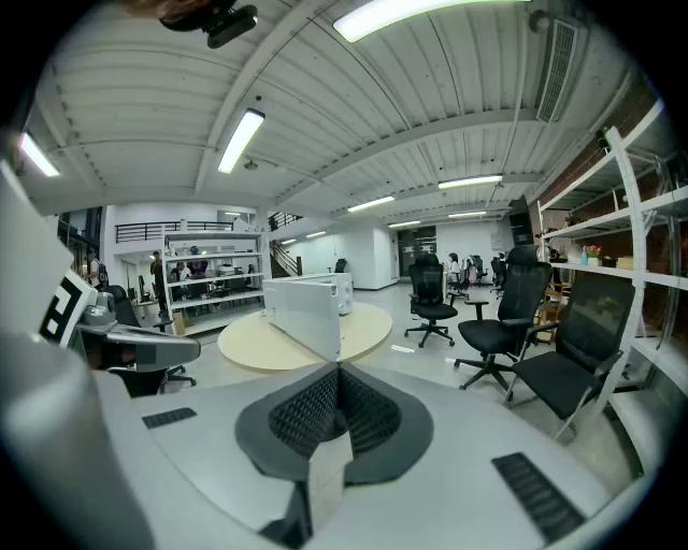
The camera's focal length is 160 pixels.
Input: Which is the more distant of the point at (444, 178) and the point at (449, 236)?
A: the point at (449, 236)
B: the point at (444, 178)
Output: A
Input: From this vantage point, how far off is the point at (402, 265)?
A: 6.30 m
B: 10.55 m
Output: A
Input: Please determine how far apart the point at (402, 265) and the point at (460, 193) are.
A: 15.51 m
B: 7.24 m
C: 3.38 m
Output: C
Input: Need depth of the point at (460, 193) from the camera.
A: 5.09 m
B: 7.26 m
C: 3.57 m
D: 2.50 m
Output: C
Input: Range to the point at (329, 158)?
A: 0.53 m
B: 2.45 m
C: 0.25 m
D: 1.14 m
Output: B
Input: Estimate, in the real 3D scene, the distance from the point at (415, 167) to the point at (329, 158).
A: 5.72 m
B: 1.73 m
C: 3.14 m
D: 10.39 m
Output: B
Input: From the camera, how far is the point at (415, 167)?
A: 5.69 m
B: 2.69 m
Output: B
Input: Give me the range from the camera to the point at (368, 309).
A: 1.11 m
B: 1.79 m
Output: A
